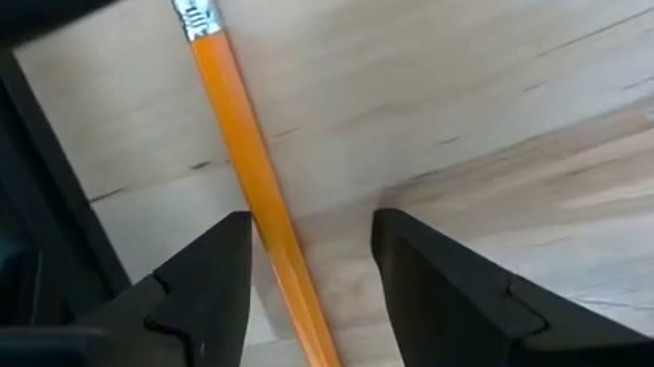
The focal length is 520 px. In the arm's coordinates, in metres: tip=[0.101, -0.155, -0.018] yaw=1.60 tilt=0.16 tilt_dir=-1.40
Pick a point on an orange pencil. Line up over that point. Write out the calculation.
Orange pencil: at (244, 157)
Going straight down, the gripper lands at: (320, 234)
Offset right in the image ≈ -0.015 m
Offset up in the image ≈ 0.017 m
Image right, in the arm's axes = (cos(yaw), sin(yaw)) = (cos(1.60), sin(1.60)) = (-0.029, 1.000)
Image up, in the arm's axes = (-sin(yaw), cos(yaw)) = (-1.000, -0.029)
Move = offset right · image right + offset up · image up = -0.015 · (-0.029, 1.000) + 0.017 · (-1.000, -0.029) = (-0.017, -0.015) m
Goal = tip + move = (0.101, -0.155) + (-0.017, -0.015) = (0.084, -0.170) m
Distance to move = √((-0.017)² + (-0.015)²) = 0.023 m
Already lined up (within 0.02 m)? 0.023 ≥ 0.02, so no
